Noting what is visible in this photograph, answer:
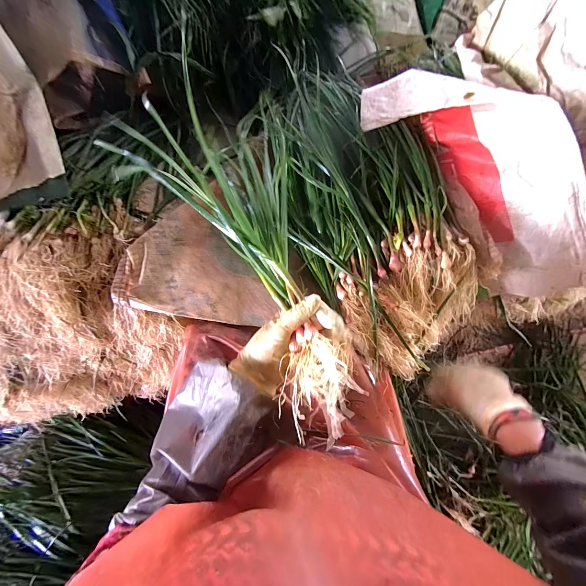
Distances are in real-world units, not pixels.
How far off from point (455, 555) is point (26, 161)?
33.48 inches

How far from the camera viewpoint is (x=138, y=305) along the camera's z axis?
0.42m

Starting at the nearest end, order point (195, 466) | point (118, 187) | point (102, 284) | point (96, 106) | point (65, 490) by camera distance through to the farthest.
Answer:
point (195, 466), point (102, 284), point (118, 187), point (65, 490), point (96, 106)

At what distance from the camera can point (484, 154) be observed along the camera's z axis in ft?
1.55

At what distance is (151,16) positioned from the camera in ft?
1.99

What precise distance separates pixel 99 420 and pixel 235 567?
0.65m

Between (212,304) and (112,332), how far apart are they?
0.19m

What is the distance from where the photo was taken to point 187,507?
254 mm

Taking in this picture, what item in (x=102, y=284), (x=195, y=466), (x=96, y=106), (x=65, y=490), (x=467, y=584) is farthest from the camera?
(x=96, y=106)

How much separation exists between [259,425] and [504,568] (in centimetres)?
31.7

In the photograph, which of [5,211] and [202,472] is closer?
[202,472]

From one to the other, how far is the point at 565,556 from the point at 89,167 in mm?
857

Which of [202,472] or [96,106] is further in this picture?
[96,106]

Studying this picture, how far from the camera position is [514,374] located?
0.78 meters

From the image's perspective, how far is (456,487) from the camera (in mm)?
666

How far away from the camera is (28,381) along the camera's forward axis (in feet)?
1.71

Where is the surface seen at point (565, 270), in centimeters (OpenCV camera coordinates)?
(46.2, -3.8, 46.2)

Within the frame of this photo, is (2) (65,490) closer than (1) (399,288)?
No

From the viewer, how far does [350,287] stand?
19.12 inches

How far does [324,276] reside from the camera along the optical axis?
1.668ft

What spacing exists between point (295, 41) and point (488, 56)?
42.5cm

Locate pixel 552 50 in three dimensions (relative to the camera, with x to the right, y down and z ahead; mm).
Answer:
(424, -395, 446)

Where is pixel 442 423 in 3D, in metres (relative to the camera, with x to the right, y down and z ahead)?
(0.384, 0.336, 0.702)
